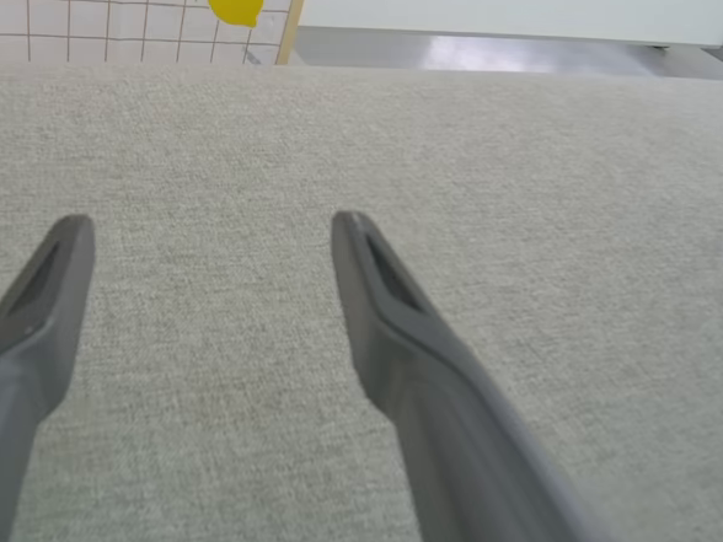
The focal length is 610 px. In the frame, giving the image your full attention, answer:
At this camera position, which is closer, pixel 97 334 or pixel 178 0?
pixel 97 334

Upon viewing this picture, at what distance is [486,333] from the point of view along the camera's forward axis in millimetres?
187

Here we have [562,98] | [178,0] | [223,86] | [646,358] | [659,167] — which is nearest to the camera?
[646,358]

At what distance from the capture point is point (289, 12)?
792 millimetres

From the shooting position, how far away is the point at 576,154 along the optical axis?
29.6 centimetres

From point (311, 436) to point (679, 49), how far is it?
1710 mm

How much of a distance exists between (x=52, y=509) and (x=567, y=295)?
164mm

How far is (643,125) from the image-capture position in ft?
1.157

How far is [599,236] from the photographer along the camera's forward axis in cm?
24.6

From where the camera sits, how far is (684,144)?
13.55 inches

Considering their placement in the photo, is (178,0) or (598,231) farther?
(178,0)

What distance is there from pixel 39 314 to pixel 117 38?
2.446 feet

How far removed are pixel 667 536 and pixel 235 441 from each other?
9.9cm

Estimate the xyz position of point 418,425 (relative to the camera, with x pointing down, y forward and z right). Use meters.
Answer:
(0.018, 0.078, 0.006)

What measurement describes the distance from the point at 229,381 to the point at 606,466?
3.65 inches

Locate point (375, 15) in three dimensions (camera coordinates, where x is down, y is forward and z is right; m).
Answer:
(-0.456, 1.065, 0.029)

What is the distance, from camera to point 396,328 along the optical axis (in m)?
0.084

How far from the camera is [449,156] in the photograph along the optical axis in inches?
10.25

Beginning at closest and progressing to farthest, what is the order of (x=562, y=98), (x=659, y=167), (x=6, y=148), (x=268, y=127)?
(x=6, y=148)
(x=268, y=127)
(x=659, y=167)
(x=562, y=98)

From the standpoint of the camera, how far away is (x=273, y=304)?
16.6 centimetres

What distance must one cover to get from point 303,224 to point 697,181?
0.204 m

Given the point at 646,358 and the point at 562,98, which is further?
the point at 562,98

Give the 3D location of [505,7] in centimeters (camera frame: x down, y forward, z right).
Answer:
(-50.1, 118.9, 27.1)
